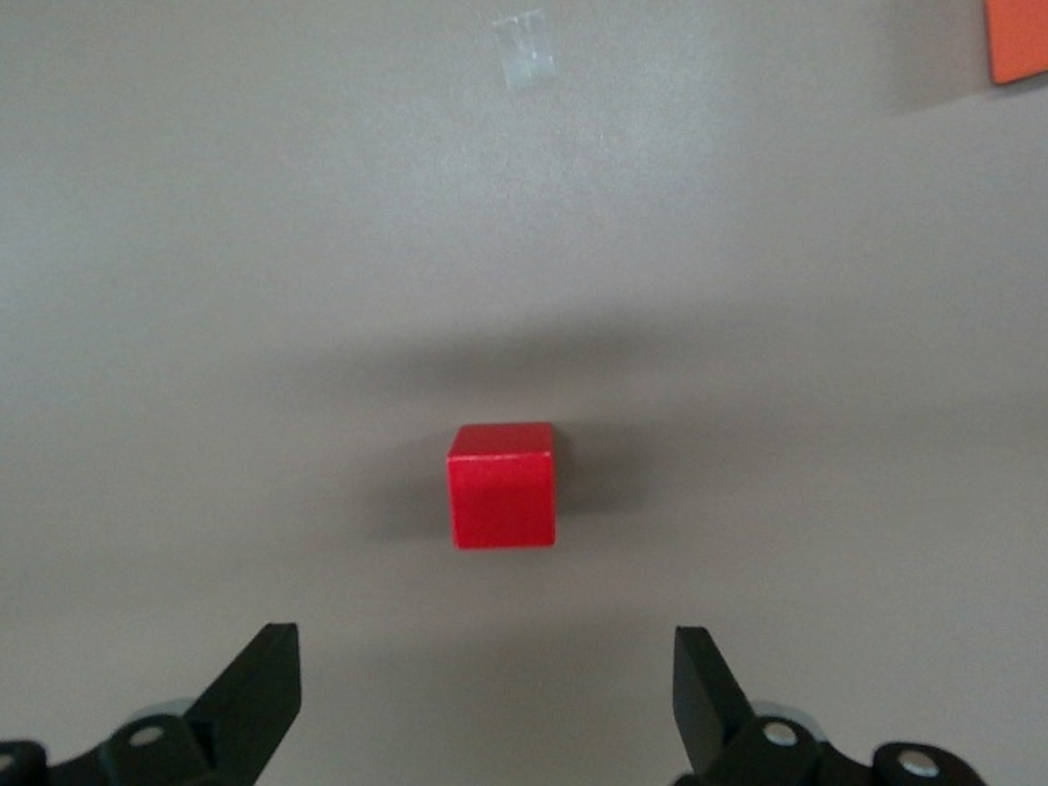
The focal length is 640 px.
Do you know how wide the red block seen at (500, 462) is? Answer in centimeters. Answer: About 4.8 cm
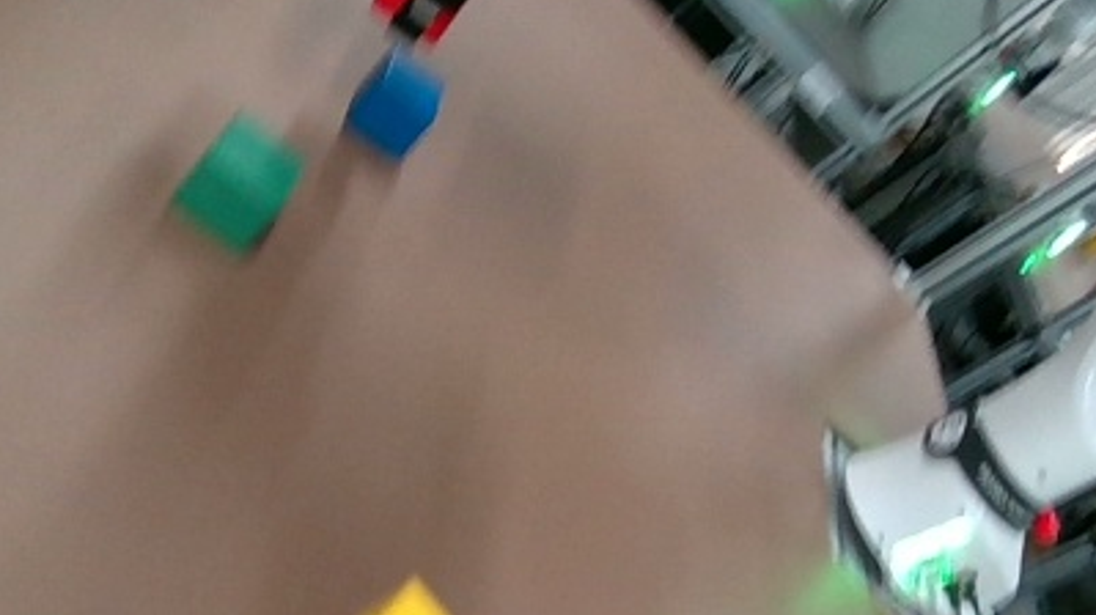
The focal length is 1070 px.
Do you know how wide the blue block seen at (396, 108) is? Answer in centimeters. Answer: About 5.6 cm
